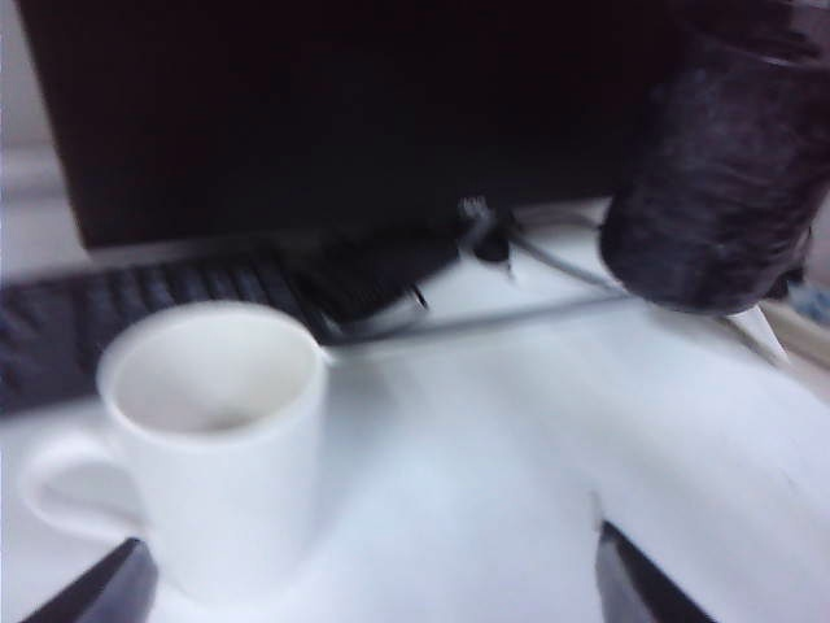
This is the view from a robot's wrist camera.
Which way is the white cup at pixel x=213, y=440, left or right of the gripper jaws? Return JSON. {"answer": "left"}
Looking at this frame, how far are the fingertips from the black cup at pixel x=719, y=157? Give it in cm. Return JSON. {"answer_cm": 16.7}
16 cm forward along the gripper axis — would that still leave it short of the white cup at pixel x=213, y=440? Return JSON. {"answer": false}
